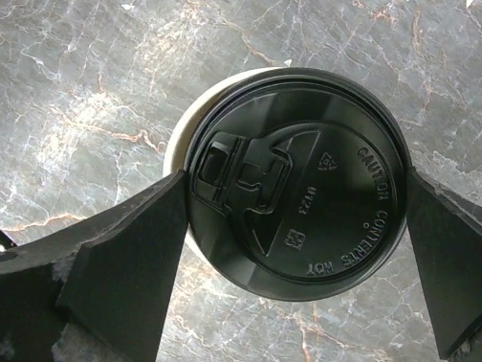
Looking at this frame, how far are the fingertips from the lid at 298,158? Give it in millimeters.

approximately 8 mm

